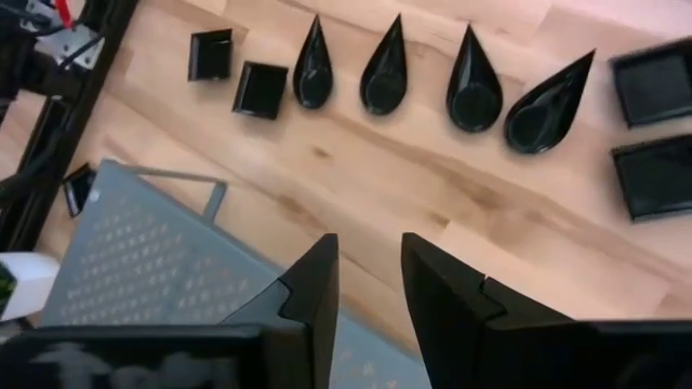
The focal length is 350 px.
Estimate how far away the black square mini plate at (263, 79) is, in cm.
39.7
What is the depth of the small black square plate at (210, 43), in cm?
43.0
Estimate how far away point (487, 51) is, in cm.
33.5
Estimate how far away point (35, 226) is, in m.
0.534
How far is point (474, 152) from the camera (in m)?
0.334
